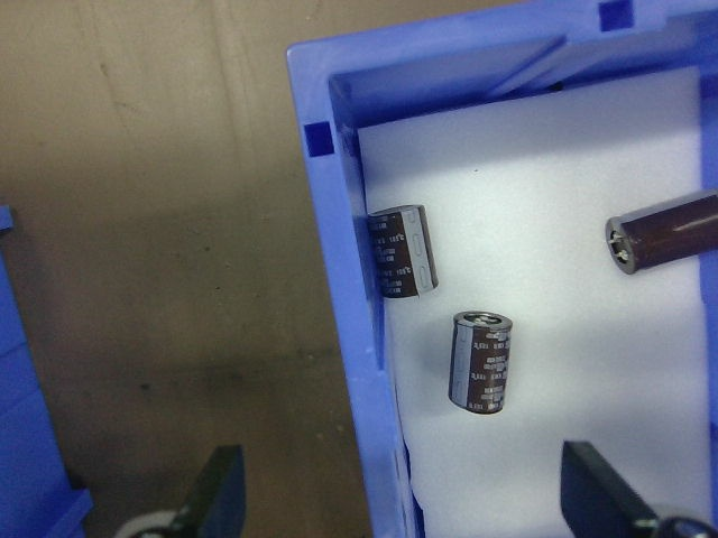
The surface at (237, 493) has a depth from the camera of 13.8 cm.
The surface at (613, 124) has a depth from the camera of 25.0 cm.
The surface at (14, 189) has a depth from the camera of 29.6 cm.
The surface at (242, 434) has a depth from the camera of 32.2 cm.
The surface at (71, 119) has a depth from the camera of 28.6 cm.
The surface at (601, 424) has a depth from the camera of 29.1 cm.
